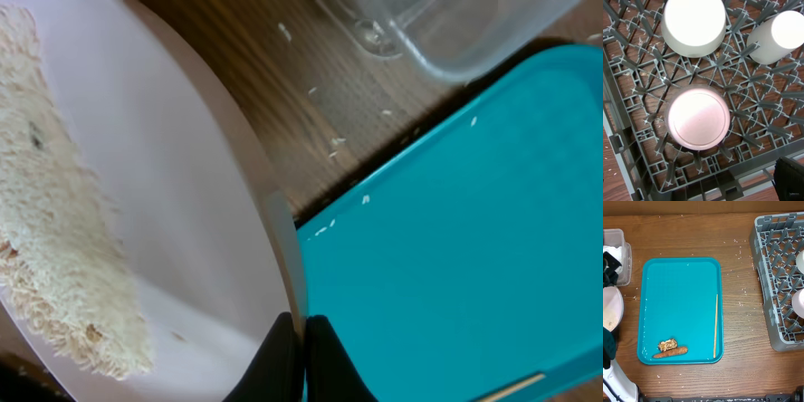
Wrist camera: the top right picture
Prompt: How far is the fingertip position from the upturned pinkish bowl at <699, 118>?
Response: 18.9 centimeters

Prompt: How far is the fingertip position from the white bowl at <694, 25>?
Response: 24.0 centimeters

Prompt: How far is the fingertip position from the small cup at <778, 34>?
Response: 24.9 centimeters

Prompt: How far is the fingertip position from the grey dishwasher rack at <622, 151>?
Response: 22.3 centimeters

